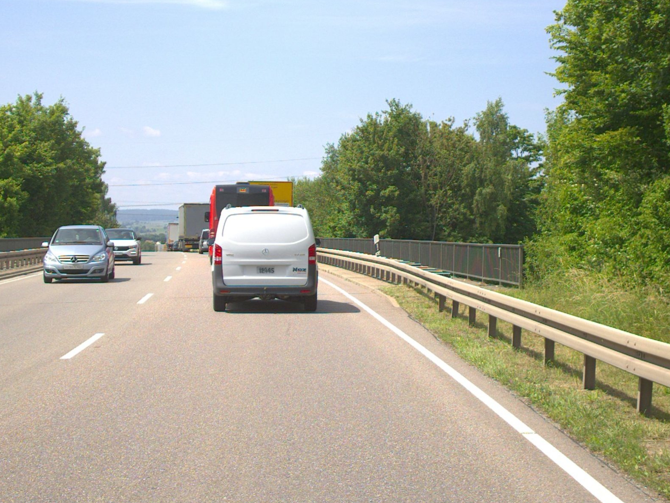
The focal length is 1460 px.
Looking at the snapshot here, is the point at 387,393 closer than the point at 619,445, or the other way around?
the point at 619,445

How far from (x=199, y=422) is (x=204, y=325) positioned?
436 inches

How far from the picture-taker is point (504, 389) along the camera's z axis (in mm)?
13761

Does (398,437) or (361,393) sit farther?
(361,393)

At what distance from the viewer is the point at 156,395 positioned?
13050mm

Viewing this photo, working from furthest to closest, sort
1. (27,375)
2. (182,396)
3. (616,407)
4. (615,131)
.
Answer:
(615,131) → (27,375) → (182,396) → (616,407)

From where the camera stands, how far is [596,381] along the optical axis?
13.5 metres

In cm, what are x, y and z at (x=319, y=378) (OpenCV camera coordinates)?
(-16, 127, 1464)

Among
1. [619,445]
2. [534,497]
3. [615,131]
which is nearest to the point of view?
[534,497]

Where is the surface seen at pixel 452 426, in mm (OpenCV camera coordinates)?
(894, 1326, 11175)

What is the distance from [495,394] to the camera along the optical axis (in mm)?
13303

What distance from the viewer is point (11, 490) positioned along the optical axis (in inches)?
329

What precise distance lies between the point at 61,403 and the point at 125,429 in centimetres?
177

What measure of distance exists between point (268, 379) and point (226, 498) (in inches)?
248

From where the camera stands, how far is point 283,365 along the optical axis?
16021 mm

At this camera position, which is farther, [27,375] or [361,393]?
[27,375]

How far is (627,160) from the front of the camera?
2697cm

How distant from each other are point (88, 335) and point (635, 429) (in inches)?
433

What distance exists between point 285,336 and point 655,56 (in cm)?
670

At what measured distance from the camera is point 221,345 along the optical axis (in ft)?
60.8

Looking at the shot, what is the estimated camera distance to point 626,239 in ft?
89.8

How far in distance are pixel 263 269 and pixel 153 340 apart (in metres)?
5.58

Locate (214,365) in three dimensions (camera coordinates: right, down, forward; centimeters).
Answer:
(-133, 125, 1606)
